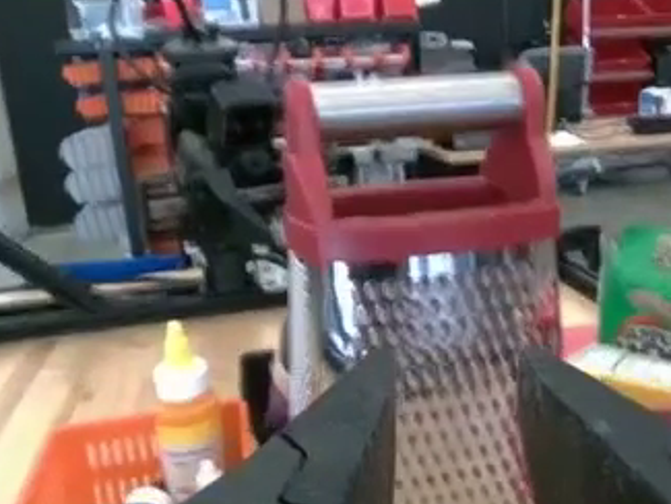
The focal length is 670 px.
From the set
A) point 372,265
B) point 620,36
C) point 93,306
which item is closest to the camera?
point 372,265

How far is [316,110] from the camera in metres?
0.270

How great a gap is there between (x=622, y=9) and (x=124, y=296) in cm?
369.1

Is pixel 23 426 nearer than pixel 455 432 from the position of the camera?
No

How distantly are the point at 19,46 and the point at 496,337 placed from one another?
4.551 m

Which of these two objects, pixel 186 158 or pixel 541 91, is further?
pixel 186 158

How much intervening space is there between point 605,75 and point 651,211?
779mm

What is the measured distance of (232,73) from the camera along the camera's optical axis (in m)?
0.579

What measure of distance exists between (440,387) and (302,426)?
204mm

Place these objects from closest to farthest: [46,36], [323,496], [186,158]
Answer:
[323,496] → [186,158] → [46,36]

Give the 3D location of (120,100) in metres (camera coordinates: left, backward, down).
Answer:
(0.804, -2.599, -0.571)

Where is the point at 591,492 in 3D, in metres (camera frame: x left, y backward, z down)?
(-0.029, -0.073, 0.027)

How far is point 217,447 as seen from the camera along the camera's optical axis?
37.3 cm

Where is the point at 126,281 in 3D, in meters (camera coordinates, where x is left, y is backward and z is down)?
(0.248, -0.823, 0.036)

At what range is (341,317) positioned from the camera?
0.266 m

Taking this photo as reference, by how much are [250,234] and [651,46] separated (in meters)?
3.773

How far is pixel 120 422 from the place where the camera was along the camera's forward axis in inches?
15.80

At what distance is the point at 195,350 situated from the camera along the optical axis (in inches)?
25.23

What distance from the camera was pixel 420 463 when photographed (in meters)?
0.278

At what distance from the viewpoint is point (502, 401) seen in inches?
10.94

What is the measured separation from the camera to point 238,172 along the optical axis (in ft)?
1.829

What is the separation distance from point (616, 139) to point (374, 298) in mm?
2482

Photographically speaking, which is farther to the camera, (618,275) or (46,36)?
(46,36)
